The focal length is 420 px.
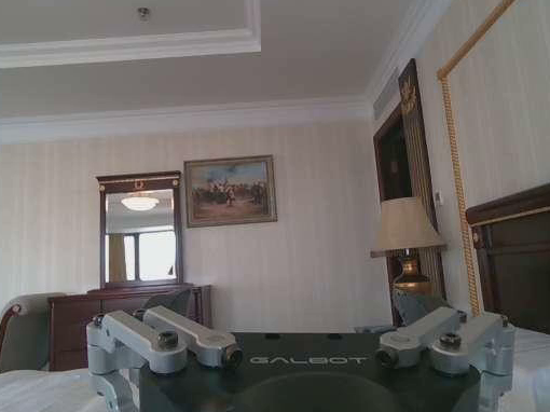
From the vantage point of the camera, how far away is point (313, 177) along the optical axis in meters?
3.774

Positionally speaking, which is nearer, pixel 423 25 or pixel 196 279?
pixel 423 25

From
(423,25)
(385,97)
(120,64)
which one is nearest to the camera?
(423,25)

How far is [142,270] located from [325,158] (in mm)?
1867

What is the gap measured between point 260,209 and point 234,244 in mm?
375

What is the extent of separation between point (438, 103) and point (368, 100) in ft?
4.897

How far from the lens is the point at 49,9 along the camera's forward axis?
2.466 meters

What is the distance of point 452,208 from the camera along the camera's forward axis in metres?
2.301

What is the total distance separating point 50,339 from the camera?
3279 mm

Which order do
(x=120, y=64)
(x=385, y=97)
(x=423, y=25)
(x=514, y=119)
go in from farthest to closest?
(x=385, y=97) → (x=120, y=64) → (x=423, y=25) → (x=514, y=119)

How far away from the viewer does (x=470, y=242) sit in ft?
6.906

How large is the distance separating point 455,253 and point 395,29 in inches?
61.06

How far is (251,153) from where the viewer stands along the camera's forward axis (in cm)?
380.0

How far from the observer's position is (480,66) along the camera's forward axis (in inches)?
75.50

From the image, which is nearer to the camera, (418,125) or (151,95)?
(418,125)

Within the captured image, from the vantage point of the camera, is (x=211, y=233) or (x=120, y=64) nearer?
(x=120, y=64)

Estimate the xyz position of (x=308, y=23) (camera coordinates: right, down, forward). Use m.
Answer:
(0.216, -1.167, 2.669)

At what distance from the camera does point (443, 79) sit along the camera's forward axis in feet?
7.487

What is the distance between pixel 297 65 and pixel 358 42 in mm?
493

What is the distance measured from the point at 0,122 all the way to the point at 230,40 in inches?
91.69

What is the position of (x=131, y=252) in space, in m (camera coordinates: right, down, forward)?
(-1.235, 0.402, 3.624)

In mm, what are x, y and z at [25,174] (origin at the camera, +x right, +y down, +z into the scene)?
(-2226, -285, 3731)

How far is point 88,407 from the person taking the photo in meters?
1.171
